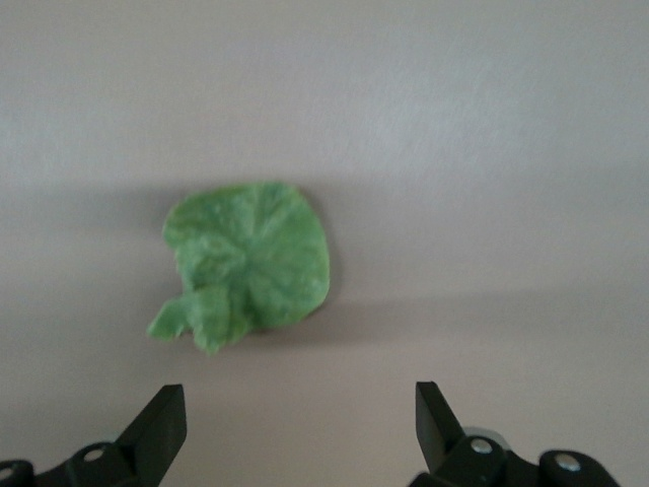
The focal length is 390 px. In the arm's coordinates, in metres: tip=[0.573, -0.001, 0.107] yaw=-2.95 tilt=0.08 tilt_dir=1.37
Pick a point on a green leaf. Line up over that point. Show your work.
Green leaf: pixel (248, 242)
Spot straight below the gripper: (314, 301)
Gap right in the image ≈ -0.043 m
Gap up in the image ≈ 0.042 m
Image right, in the arm's axes = (cos(yaw), sin(yaw)) = (cos(-2.95), sin(-2.95)) = (-0.982, -0.190)
Image up, in the arm's axes = (-sin(yaw), cos(yaw)) = (0.190, -0.982)
Move = gap right × image right + gap up × image up = -0.043 × (-0.982, -0.190) + 0.042 × (0.190, -0.982) = (0.050, -0.033) m
Target = tip + move = (0.573, -0.001) + (0.050, -0.033) = (0.623, -0.034) m
Distance to move = √(0.050² + (-0.033)²) = 0.060 m
Lined up already (within 0.02 m)? 0.060 ≥ 0.02, so no
